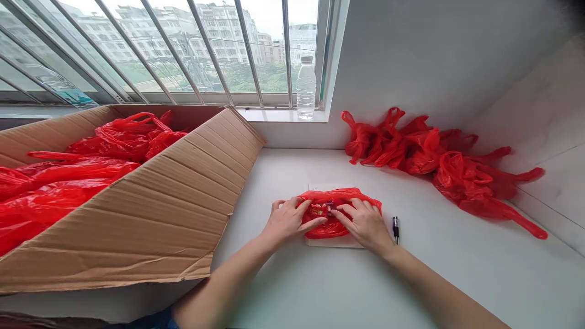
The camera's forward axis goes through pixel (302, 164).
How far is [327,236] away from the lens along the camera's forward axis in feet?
1.027

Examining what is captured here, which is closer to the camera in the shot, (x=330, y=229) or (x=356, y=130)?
(x=330, y=229)

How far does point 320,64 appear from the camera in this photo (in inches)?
21.81

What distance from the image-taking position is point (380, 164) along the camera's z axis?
0.515 m

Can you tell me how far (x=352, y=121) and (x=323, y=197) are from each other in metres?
0.353

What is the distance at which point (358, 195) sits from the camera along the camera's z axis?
1.123ft

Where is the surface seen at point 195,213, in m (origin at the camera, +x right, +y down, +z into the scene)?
(-0.190, 0.117, 0.257)

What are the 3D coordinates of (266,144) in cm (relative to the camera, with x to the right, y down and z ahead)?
(-13.9, -10.4, 56.6)

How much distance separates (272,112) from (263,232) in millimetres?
619

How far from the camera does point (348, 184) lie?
22.44 inches

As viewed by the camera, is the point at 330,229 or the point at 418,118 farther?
the point at 418,118

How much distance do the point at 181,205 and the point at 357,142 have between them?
535 millimetres

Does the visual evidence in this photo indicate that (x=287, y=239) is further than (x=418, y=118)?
No

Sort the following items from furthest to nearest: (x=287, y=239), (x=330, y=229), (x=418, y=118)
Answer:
1. (x=418, y=118)
2. (x=330, y=229)
3. (x=287, y=239)

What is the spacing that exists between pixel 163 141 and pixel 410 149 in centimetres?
79.7

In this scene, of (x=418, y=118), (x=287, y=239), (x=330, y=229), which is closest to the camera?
(x=287, y=239)

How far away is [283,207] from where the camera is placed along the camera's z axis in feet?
1.111

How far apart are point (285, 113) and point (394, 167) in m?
0.539

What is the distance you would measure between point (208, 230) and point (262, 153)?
37.1 cm

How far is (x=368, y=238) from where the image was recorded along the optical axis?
0.264 metres

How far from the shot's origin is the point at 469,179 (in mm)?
386

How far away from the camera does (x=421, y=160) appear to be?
481 mm

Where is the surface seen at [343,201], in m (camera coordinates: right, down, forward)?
(0.108, 0.127, 0.369)
